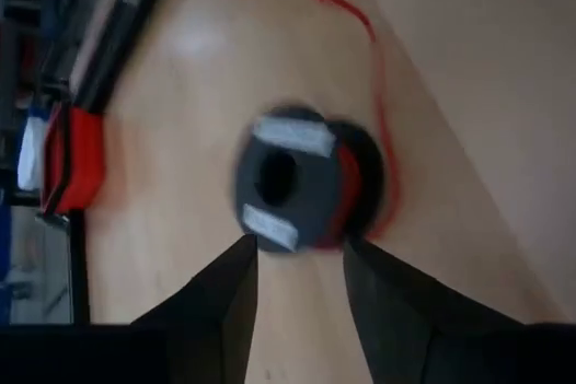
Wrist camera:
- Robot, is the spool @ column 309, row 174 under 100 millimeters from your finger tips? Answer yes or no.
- yes
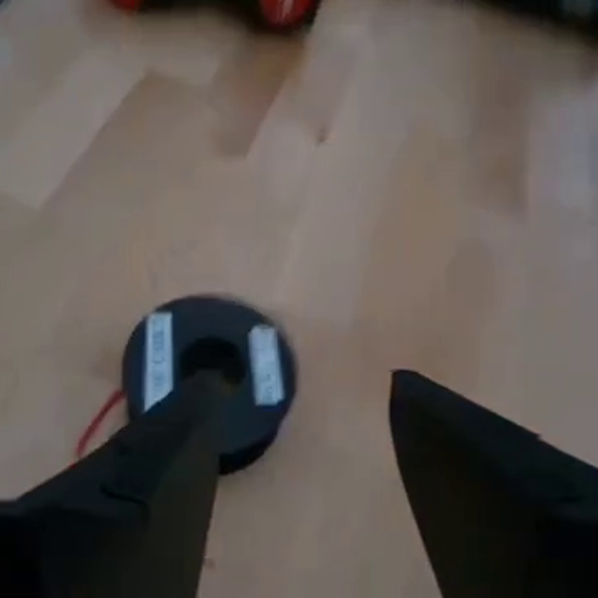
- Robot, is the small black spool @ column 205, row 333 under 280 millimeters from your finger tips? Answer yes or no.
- yes
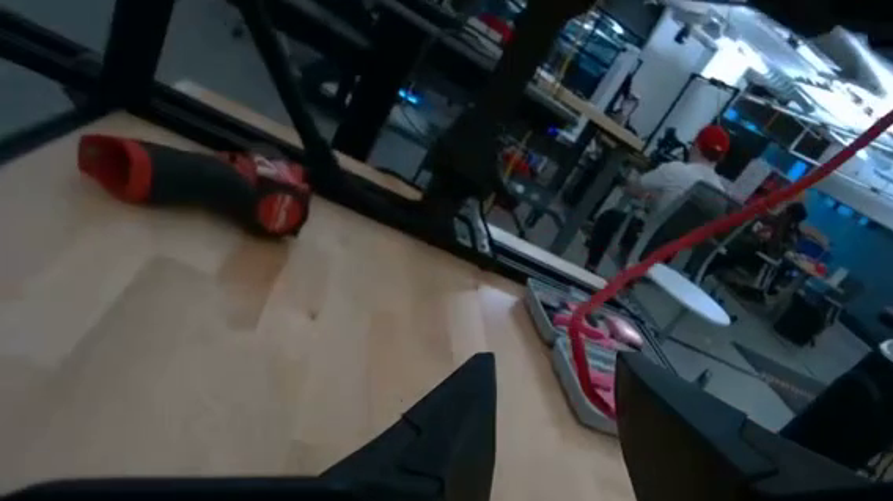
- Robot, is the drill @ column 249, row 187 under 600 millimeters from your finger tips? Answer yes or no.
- yes
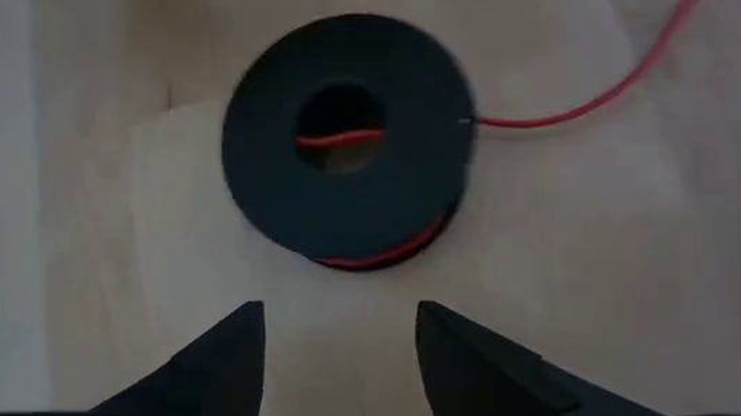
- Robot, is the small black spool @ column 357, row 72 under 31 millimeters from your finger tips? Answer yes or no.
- no
